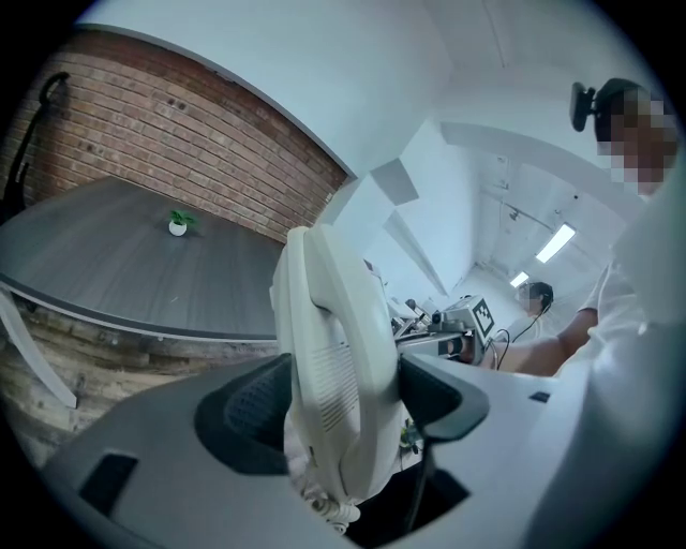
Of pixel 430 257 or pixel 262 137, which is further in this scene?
pixel 430 257

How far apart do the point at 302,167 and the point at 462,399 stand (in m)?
1.14

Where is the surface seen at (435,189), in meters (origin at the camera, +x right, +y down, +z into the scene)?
(0.940, -0.875, 1.406)

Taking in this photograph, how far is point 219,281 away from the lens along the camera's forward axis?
405 millimetres

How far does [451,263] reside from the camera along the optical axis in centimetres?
293.9

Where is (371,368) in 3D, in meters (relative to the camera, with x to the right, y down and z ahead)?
(0.013, 0.044, 0.069)

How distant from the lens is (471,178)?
1698 millimetres

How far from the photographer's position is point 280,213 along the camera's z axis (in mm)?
973

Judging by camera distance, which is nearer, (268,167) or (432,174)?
(268,167)

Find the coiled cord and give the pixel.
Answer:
[341, 513]

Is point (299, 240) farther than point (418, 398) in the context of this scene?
Yes

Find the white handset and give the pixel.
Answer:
(327, 355)

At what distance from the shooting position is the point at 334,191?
3.564 feet

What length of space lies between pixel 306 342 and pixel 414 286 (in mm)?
3050

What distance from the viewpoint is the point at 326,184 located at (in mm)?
1024

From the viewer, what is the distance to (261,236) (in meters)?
0.94

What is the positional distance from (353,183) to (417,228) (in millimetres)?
952

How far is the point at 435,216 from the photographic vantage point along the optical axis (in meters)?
1.67

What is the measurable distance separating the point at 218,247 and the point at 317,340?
0.67 m
